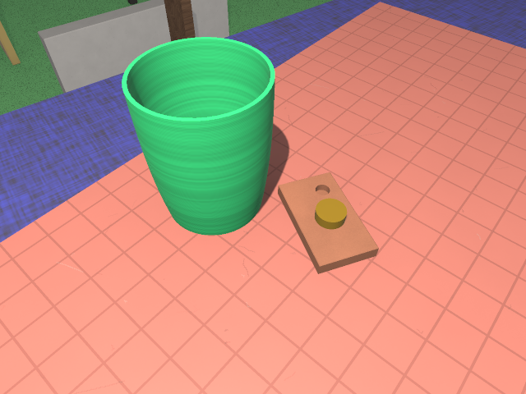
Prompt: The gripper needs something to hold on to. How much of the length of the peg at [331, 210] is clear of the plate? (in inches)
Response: around 0.3 inches

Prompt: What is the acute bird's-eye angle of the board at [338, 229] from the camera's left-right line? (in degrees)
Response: around 71°

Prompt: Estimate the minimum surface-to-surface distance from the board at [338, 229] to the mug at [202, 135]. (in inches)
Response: around 0.4 inches

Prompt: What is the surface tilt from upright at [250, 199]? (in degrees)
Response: around 6°

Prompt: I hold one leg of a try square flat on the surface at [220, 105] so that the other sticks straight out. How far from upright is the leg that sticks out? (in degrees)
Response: around 87°

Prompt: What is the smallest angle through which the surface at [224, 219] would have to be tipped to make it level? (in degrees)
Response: around 83°

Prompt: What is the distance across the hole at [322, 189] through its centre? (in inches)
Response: around 0.4 inches

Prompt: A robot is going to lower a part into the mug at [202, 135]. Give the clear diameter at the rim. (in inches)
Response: around 2.9 inches

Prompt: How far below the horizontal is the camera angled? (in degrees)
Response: around 49°

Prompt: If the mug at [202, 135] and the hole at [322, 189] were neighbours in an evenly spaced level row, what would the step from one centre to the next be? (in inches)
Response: around 2.9 inches

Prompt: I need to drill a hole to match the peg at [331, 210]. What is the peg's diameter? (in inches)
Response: around 0.8 inches

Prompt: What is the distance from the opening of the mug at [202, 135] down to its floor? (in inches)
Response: around 3.6 inches

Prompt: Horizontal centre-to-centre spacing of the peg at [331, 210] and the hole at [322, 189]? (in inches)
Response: around 0.9 inches

